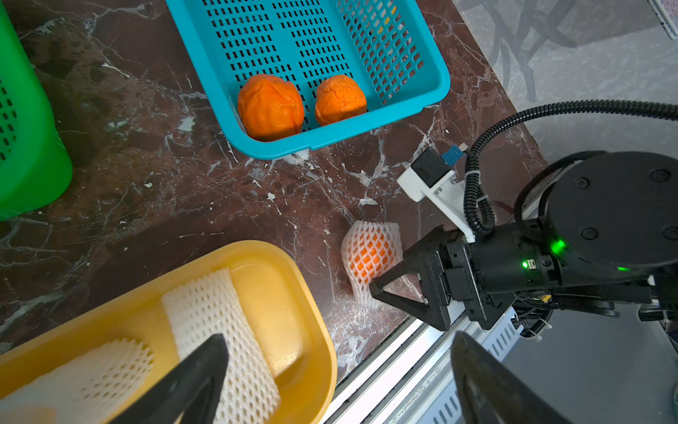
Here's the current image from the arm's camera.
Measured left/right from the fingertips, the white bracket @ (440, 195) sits 0.097 m right.
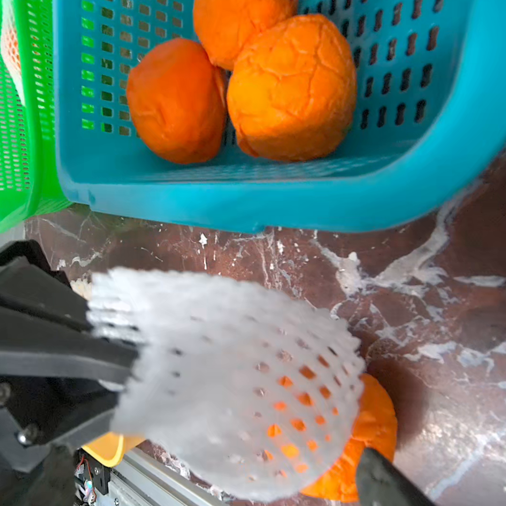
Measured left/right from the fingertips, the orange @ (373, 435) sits 0.077 m right.
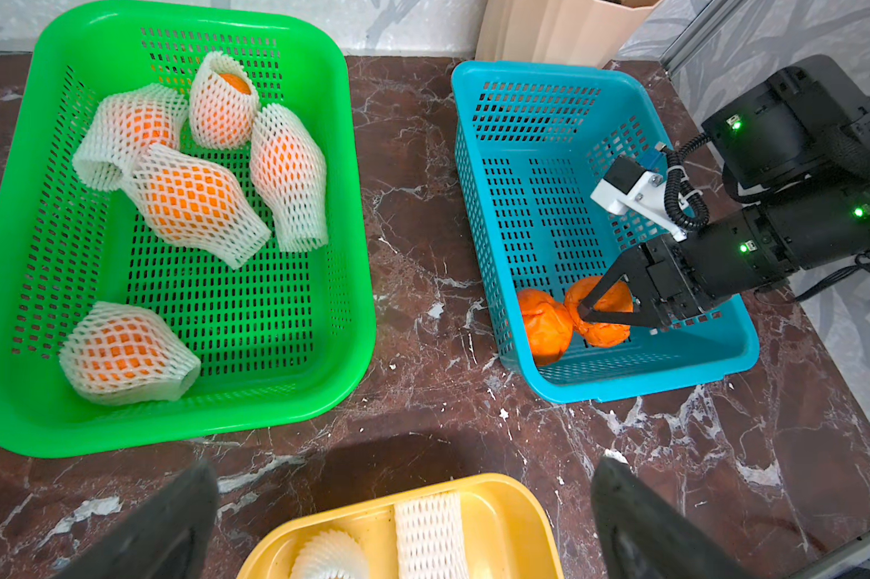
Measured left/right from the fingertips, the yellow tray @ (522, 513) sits 0.103 m right.
